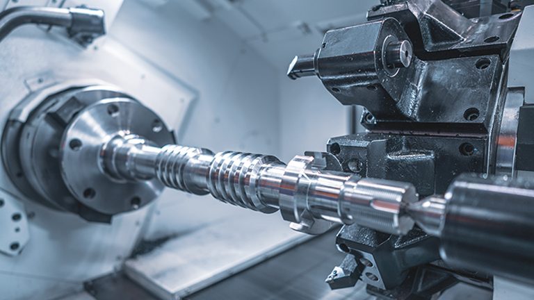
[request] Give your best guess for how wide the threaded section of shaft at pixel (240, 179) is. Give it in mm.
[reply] Close to 61 mm.
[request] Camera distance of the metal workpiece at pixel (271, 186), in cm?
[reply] The camera is 43.5 cm from the metal workpiece at pixel (271, 186).
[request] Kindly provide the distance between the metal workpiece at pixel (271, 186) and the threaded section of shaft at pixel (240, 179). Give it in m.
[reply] Best guess: 0.049 m.
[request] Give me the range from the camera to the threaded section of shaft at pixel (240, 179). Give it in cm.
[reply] Roughly 47.0 cm from the viewpoint.
